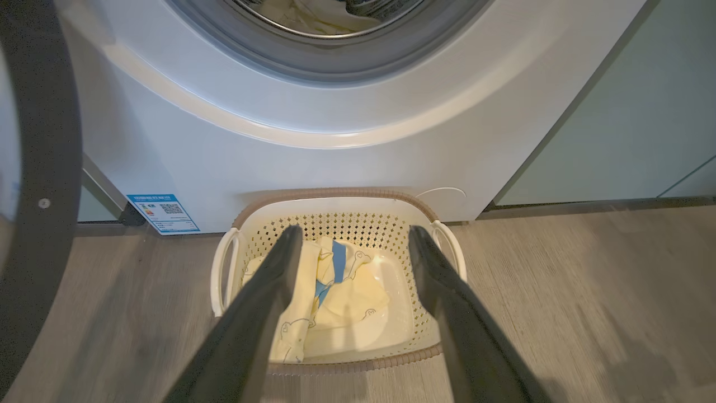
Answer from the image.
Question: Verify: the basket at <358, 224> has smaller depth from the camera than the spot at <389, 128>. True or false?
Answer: false

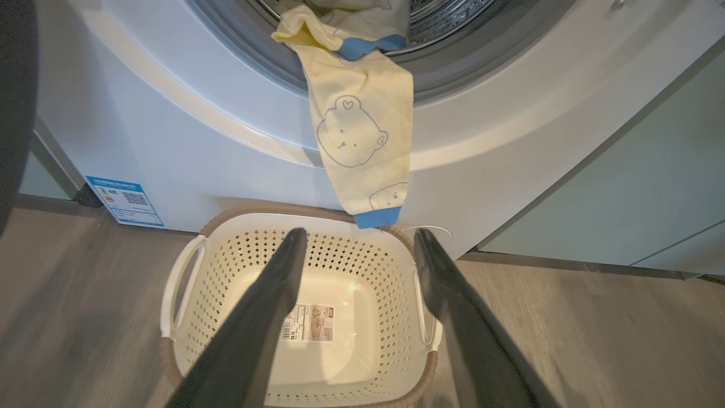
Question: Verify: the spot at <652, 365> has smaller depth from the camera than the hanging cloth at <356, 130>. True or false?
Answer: false

